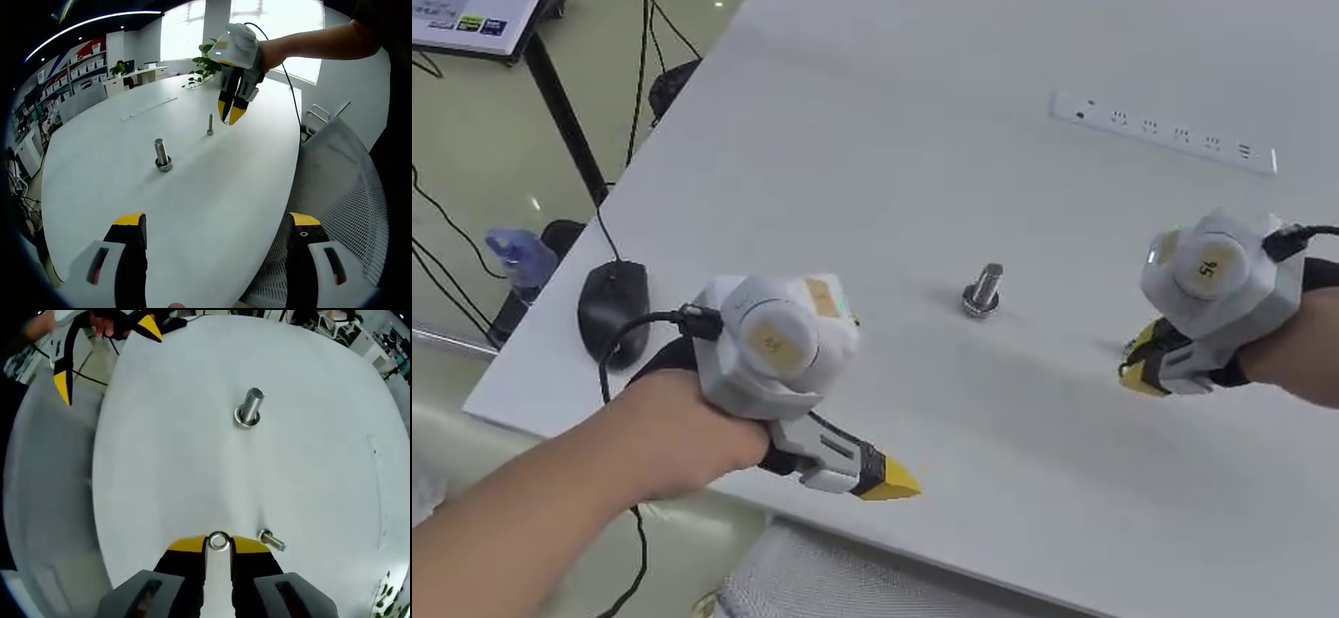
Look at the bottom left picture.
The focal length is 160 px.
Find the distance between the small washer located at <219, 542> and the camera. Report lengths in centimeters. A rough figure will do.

about 12 centimeters

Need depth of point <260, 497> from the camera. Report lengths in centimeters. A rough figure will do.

about 19 centimeters

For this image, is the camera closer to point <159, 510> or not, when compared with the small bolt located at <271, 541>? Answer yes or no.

no

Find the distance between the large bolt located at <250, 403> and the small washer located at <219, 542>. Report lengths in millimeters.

about 146 millimeters

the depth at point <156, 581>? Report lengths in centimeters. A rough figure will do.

about 5 centimeters

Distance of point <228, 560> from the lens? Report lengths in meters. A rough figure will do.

about 0.17 meters

